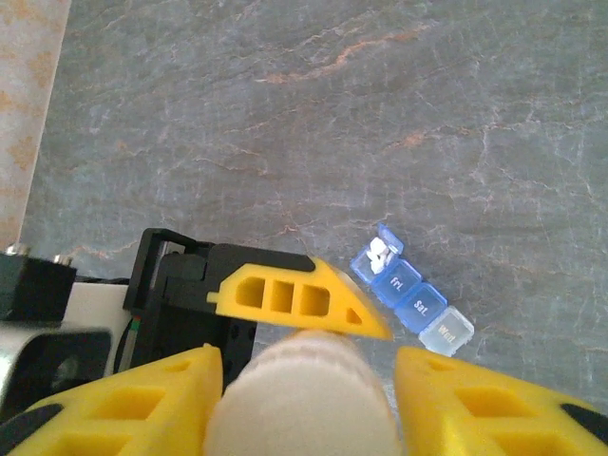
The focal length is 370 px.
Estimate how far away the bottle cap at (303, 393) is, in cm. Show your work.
Real size ≈ 3.4 cm
Edges: (224, 393), (385, 393)
Size in pixels = 385 - 224 = 161 px
Distance = focal length * real size / size in pixels = 370 * 3.4 / 161 = 7.8 cm
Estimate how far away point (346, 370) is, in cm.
7.6
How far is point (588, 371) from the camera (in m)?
0.28
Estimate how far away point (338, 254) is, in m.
0.37
